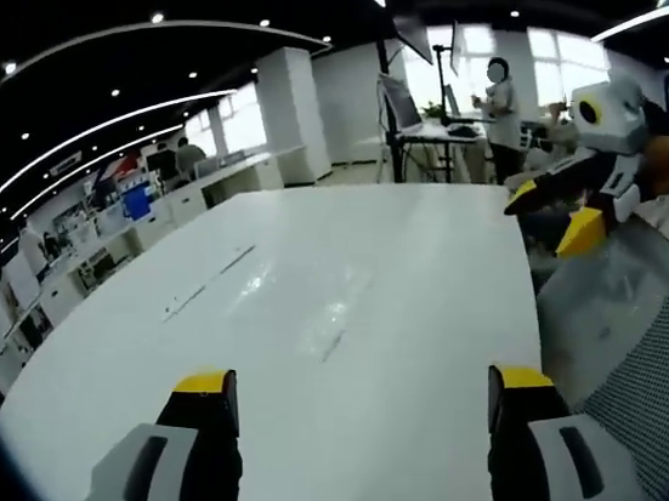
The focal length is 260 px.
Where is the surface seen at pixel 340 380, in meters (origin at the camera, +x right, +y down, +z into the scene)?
(0.004, 0.139, 0.251)

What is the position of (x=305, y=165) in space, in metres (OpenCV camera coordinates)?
(-0.528, -1.486, 4.331)

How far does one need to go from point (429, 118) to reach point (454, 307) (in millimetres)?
3505

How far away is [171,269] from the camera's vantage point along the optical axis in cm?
61.1

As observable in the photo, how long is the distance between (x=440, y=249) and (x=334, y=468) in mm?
379

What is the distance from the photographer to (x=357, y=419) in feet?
0.674

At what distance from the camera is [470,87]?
3.264 metres

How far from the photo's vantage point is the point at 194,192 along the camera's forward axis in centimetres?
219.2

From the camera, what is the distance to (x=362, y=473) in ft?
0.508

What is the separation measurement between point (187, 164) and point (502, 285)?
4109 mm

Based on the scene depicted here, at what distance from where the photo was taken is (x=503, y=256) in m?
0.364

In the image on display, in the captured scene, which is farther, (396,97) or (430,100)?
(430,100)

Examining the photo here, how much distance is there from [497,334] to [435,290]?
0.377ft

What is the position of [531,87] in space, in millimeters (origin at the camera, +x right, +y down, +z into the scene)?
(3167, -2747, 2649)

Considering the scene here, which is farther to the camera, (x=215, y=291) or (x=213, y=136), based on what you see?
(x=213, y=136)

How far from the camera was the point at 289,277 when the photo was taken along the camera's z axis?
0.456 meters

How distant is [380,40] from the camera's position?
29.00 inches

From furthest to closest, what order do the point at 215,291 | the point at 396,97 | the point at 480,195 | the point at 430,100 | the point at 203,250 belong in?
the point at 430,100, the point at 396,97, the point at 203,250, the point at 480,195, the point at 215,291

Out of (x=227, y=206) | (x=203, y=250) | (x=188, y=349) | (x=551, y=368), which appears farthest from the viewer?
(x=227, y=206)

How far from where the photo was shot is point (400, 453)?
165mm

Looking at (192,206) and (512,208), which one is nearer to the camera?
(512,208)

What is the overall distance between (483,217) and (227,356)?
55.6 centimetres

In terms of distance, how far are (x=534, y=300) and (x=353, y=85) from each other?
5092mm
